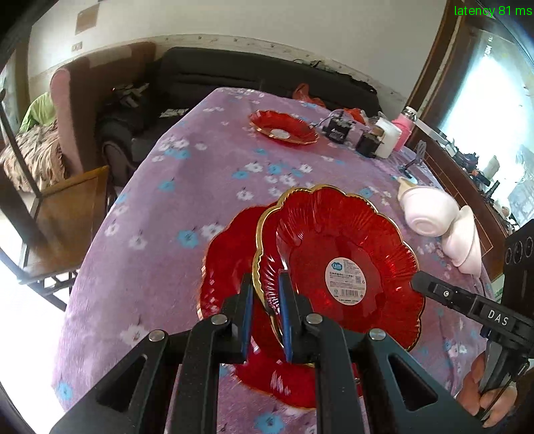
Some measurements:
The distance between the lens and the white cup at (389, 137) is forty-eight centimetres.
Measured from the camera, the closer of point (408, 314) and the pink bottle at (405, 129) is point (408, 314).
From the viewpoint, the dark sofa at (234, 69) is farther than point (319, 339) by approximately one hundred nine centimetres.
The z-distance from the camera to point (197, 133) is thirty-four centimetres.
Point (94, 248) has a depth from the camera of seventeen centimetres.
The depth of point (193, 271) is nineteen centimetres.
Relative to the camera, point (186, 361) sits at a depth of five centimetres.
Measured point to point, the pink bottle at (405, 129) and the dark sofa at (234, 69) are one hundred twenty-three centimetres apart.
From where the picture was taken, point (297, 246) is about seventeen centimetres away.
